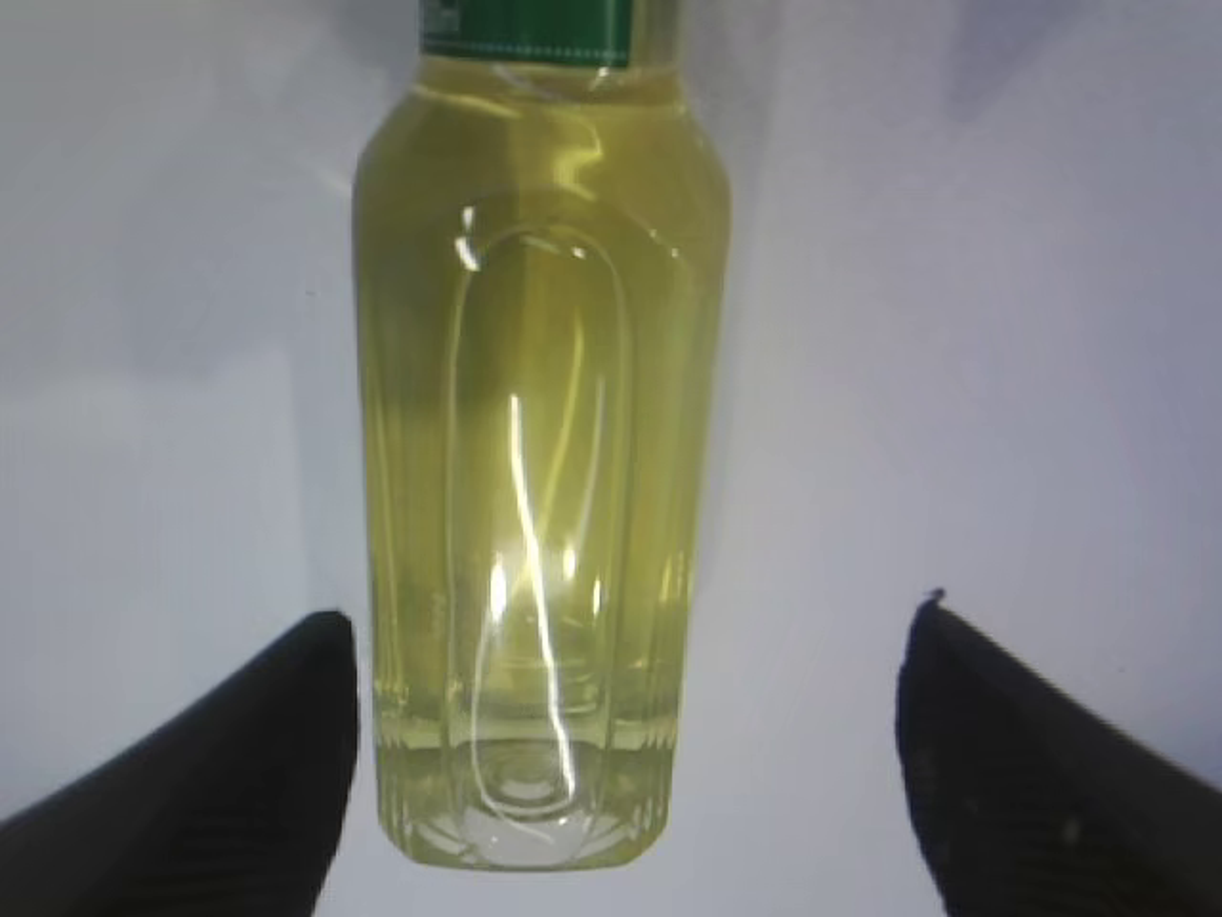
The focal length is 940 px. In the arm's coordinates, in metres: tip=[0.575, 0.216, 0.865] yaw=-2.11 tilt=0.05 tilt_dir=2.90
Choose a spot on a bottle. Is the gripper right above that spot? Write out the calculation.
Bottle: pixel (541, 220)
Where the gripper would land: (622, 515)
Offset right in the picture ≈ -0.012 m
Offset up in the picture ≈ 0.050 m
Picture right, in the arm's axes = (cos(yaw), sin(yaw)) = (cos(-2.11), sin(-2.11)) = (-0.513, -0.858)
Picture up, in the arm's axes = (-sin(yaw), cos(yaw)) = (0.858, -0.513)
Move = offset right * picture right + offset up * picture up = -0.012 * (-0.513, -0.858) + 0.050 * (0.858, -0.513) = (0.049, -0.015) m
Goal = tip + move = (0.575, 0.216) + (0.049, -0.015) = (0.624, 0.201) m
Length of the move = sqrt(0.049^2 + (-0.015)^2) = 0.051 m
Lined up (within 0.02 m)? 0.051 >= 0.02, so no
